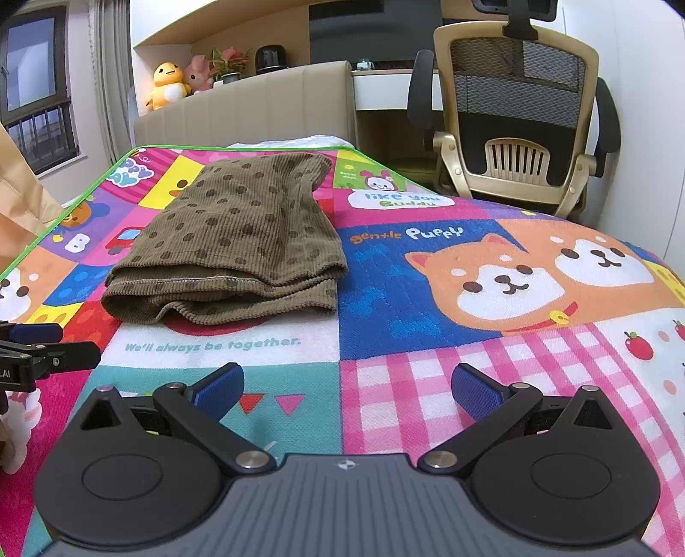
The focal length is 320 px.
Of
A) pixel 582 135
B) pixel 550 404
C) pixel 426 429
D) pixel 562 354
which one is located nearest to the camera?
pixel 550 404

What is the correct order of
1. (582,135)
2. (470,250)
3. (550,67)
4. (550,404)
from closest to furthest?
(550,404), (470,250), (550,67), (582,135)

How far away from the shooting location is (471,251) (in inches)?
10.93

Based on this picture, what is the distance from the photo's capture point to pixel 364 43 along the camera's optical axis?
1.255 metres

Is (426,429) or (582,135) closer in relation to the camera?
(426,429)

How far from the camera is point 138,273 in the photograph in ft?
0.677

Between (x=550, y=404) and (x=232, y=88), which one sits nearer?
(x=550, y=404)

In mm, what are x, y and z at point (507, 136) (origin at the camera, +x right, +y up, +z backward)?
(455, 432, -745)

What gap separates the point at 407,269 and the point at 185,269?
171mm

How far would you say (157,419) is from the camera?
0.074 meters

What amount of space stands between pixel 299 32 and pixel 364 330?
1.909 meters

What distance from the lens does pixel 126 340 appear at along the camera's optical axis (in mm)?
191

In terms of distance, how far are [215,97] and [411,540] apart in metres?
1.668

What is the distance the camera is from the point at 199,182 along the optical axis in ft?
0.909

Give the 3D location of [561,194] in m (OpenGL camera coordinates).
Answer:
(0.603, 0.265, -0.721)

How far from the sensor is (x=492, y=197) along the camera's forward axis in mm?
812

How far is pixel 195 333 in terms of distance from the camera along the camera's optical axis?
0.195 m

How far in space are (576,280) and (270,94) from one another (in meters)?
1.362

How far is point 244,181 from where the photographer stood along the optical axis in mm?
264

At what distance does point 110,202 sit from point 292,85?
988mm

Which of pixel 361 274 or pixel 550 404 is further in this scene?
pixel 361 274

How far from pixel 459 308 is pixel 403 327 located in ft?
0.144

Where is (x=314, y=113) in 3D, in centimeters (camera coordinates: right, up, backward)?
(-13.9, 72.3, -116.6)
